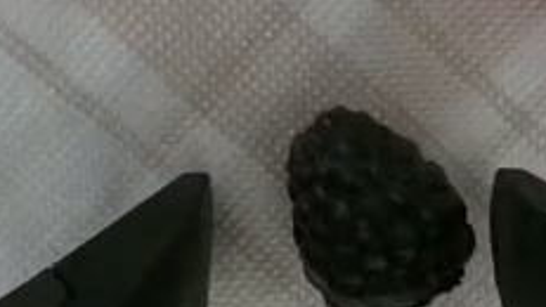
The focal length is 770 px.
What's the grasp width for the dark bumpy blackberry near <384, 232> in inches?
0.8in

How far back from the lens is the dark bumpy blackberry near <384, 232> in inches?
3.8in

